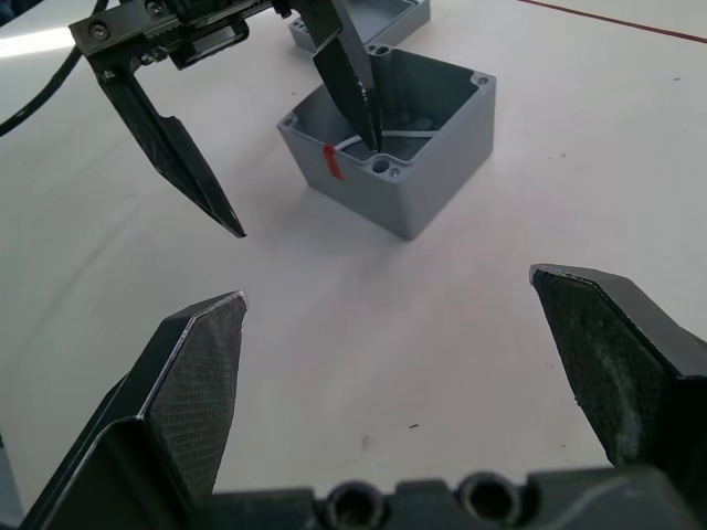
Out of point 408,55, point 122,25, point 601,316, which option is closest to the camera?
point 601,316

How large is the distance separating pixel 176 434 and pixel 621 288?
0.079 metres

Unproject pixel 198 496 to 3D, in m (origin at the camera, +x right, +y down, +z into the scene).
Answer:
(-0.025, 0.038, 0.069)

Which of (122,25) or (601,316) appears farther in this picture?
(122,25)

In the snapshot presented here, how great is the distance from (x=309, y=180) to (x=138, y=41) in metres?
0.100

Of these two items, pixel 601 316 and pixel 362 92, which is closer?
pixel 601 316

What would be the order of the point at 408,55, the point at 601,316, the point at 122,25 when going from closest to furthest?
the point at 601,316, the point at 122,25, the point at 408,55

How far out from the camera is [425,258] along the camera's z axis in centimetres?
19.6

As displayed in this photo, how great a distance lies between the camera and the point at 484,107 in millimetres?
188

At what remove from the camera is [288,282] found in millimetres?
202

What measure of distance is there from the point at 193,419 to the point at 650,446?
0.239 ft

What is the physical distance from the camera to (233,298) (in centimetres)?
9.7

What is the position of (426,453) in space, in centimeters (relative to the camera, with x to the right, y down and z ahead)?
(2.7, 6.7, 15.1)

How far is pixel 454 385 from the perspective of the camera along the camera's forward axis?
0.160 metres

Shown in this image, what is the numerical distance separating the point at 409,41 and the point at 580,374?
27.1 centimetres

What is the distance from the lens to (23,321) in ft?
0.732

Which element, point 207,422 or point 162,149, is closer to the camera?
point 207,422

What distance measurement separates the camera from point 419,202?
0.613ft

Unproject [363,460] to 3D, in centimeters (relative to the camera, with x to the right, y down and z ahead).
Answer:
(0.4, 7.2, 15.4)

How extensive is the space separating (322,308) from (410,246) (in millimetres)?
50

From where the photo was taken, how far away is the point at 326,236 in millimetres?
214

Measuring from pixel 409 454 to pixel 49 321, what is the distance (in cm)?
19.4

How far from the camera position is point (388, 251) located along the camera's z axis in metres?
0.202
